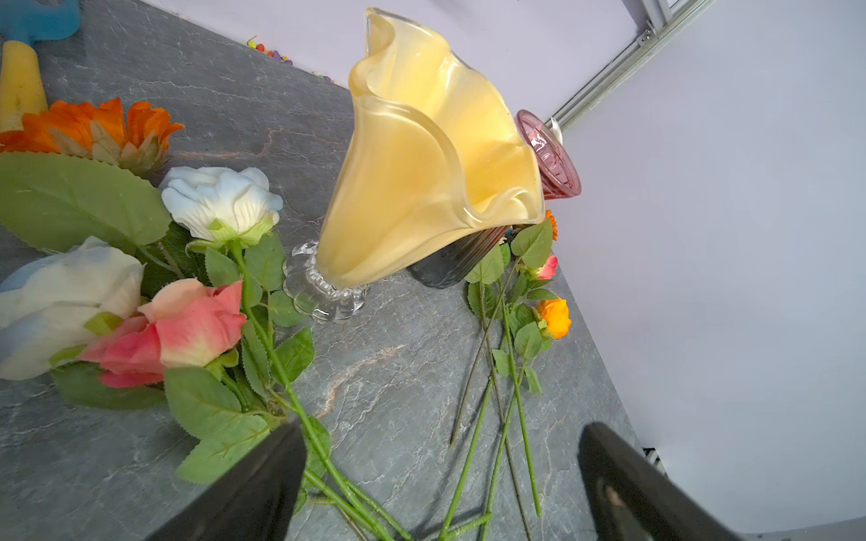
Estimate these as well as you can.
Measured along the approach axis, the fingertips are short of the pink rose near (x=187, y=327) by 91mm.
Counting only the direction the gripper points, the yellow vase near (x=437, y=179) is ahead of the jaw tips by 90mm.
Aiming the tool tip at the yellow vase near (x=437, y=179) without moving forward requires 1mm to the right and 56mm up.
In this image, the pink rose near (x=187, y=327) sits on the gripper's left.
